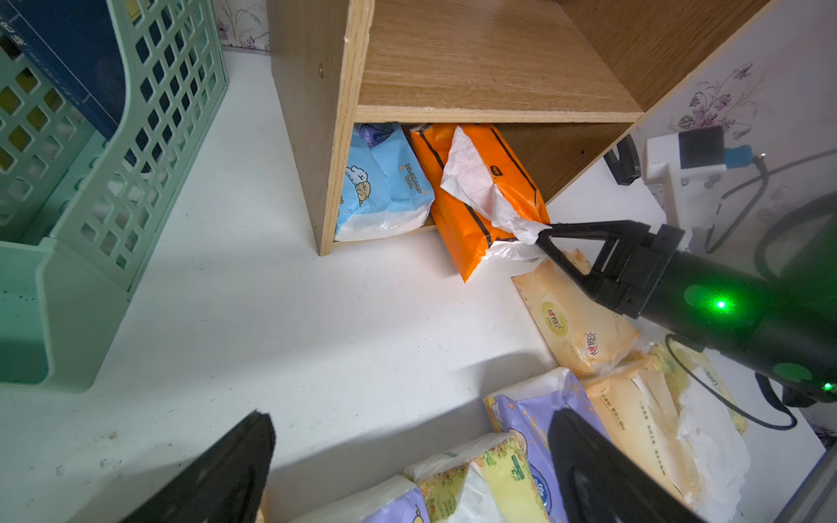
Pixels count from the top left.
**What lateral offset separates the orange pack from the gripper's fingertips? Write numbers in words.**
Right five centimetres

**camera to the orange pack distance pls
Write numbers in words.**
Twenty-eight centimetres

